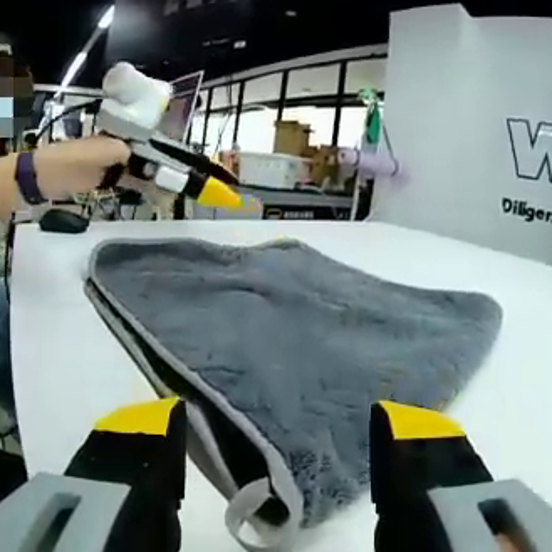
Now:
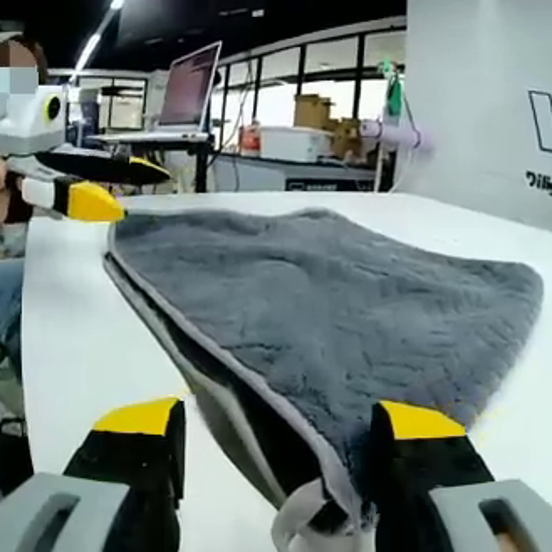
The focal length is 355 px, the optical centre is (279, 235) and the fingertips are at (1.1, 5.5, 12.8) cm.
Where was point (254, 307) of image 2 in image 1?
[221, 334]
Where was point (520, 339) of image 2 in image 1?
[471, 367]
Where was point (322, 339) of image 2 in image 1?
[282, 365]
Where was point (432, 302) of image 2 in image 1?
[388, 332]
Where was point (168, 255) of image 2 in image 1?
[145, 284]
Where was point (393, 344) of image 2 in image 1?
[347, 370]
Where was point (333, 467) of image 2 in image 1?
[279, 470]
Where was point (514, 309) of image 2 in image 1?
[468, 338]
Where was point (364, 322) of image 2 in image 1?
[323, 350]
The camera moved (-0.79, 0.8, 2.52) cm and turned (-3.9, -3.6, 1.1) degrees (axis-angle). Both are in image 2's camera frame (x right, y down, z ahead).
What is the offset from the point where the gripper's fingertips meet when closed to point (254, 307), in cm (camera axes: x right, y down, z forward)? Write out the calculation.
Match in image 1: (221, 334)
Lens distortion: small
With the camera's turn undone = (221, 334) rotated by (3.9, 3.6, -1.1) degrees = (246, 309)
Disparity in x = 246 − 254 = -8 px, too small to triangulate
Estimated depth ≈ 21.2 cm
Right of the camera = (x − centre x) × depth / focal length = (254 − 279) × 21.2 / 355 = -1.5 cm
Down from the camera = (y − centre y) × depth / focal length = (307 − 235) × 21.2 / 355 = 4.3 cm
From the fingertips = (right, down, depth) − fingertips = (-1.5, 4.3, 21.2) − (1.1, 5.5, 12.8) = (-2.6, -1.2, 8.4) cm
Between the fingers? no
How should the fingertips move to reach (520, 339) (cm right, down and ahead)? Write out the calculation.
Match in image 1: (471, 367)
Lens distortion: too large to triangulate
Estimated depth ≈ 20.6 cm
Right of the camera ≈ 17.6 cm
Down from the camera ≈ 7.6 cm
From the fingertips = (right, down, depth) − fingertips = (17.6, 7.6, 20.6) − (1.1, 5.5, 12.8) = (16.5, 2.1, 7.8) cm
Between the fingers? no
